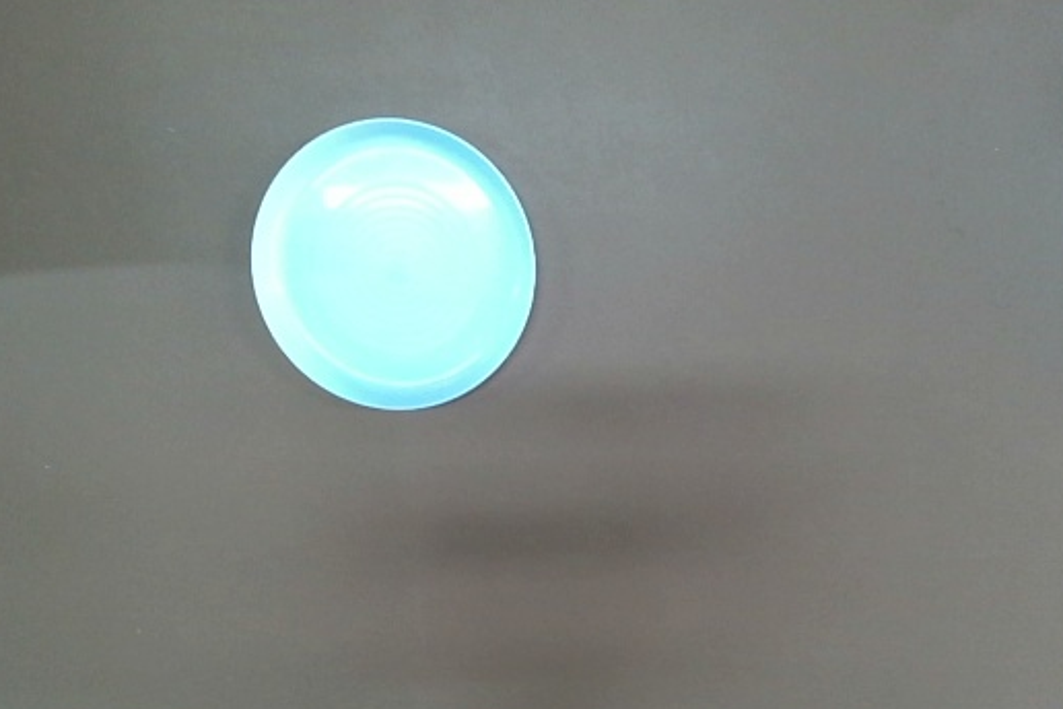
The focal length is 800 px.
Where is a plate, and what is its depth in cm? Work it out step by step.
Location: (394, 244)
Edge pixels: (393, 118), (393, 409)
Size in the image = 409 - 118 = 291 px
True size: about 18.8 cm
Depth = focal length * true size / size in the image = 800 * 18.8 / 291 = 51.7 cm
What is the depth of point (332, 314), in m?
0.542
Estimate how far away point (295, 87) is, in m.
0.509
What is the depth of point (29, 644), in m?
0.605
